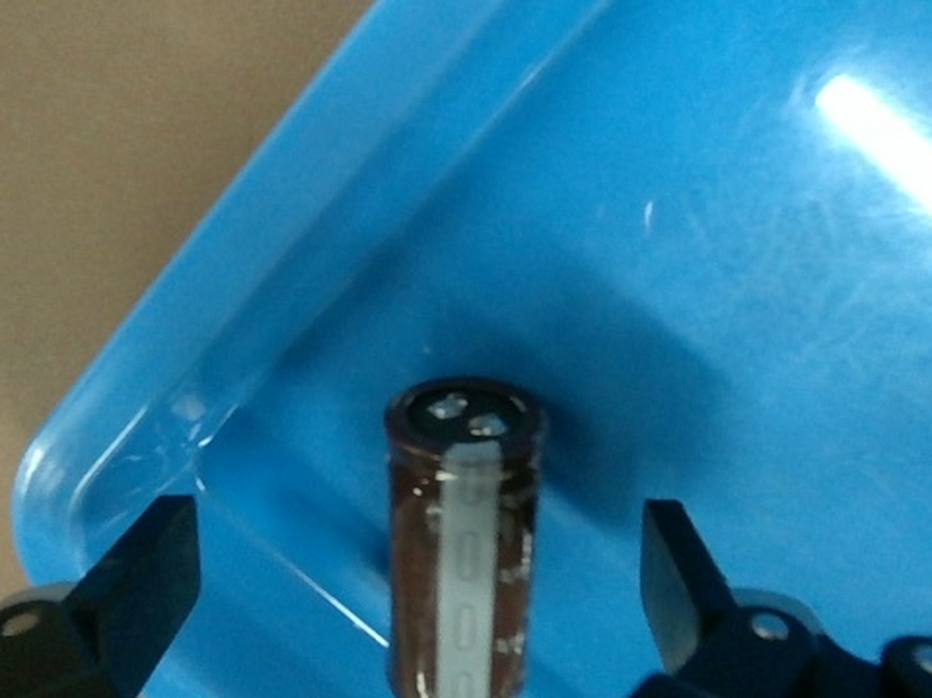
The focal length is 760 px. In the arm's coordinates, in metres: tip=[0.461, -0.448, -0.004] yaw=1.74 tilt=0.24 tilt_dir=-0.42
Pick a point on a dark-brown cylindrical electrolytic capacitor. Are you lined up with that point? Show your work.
Dark-brown cylindrical electrolytic capacitor: at (462, 541)
Where the gripper would land: (420, 540)
Gap right in the picture ≈ 0.013 m
Gap up in the picture ≈ 0.019 m
Picture right, in the arm's axes = (cos(yaw), sin(yaw)) = (cos(1.74), sin(1.74)) = (-0.168, 0.986)
Picture up, in the arm's axes = (-sin(yaw), cos(yaw)) = (-0.986, -0.168)
Move = gap right × picture right + gap up × picture up = 0.013 × (-0.168, 0.986) + 0.019 × (-0.986, -0.168) = (-0.021, 0.010) m
Goal = tip + move = (0.461, -0.448) + (-0.021, 0.010) = (0.440, -0.438) m
Distance to move = √((-0.021)² + 0.010²) = 0.023 m
Lined up (within 0.02 m)? 0.023 ≥ 0.02, so no
